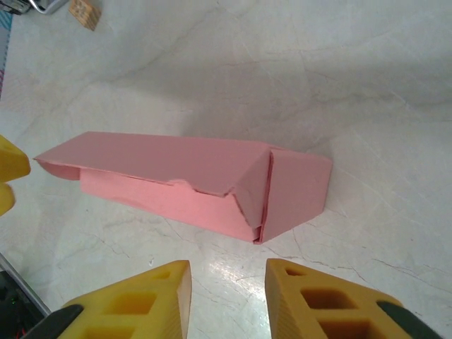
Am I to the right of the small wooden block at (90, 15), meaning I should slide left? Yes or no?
yes
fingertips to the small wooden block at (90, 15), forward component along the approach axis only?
36 centimeters
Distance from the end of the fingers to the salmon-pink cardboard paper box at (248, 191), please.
3 centimeters
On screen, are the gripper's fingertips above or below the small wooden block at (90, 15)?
below
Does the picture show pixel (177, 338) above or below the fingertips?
below
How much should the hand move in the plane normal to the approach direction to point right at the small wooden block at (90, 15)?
18 centimeters left / 10 centimeters up
